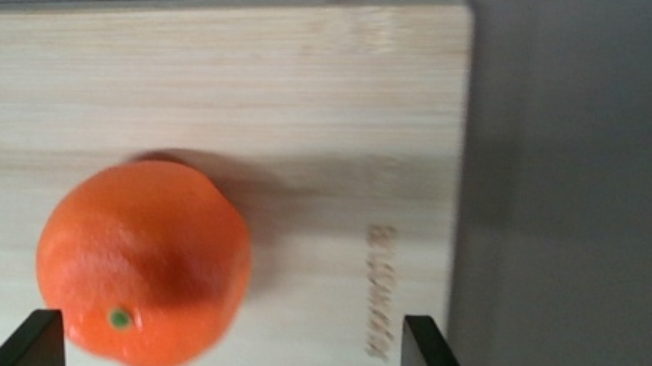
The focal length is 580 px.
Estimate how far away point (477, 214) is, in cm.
22.7
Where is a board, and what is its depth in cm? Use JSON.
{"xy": [319, 108], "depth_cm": 20.6}
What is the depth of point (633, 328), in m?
0.237
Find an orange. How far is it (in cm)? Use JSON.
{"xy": [144, 252], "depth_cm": 17.9}
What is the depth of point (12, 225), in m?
0.252
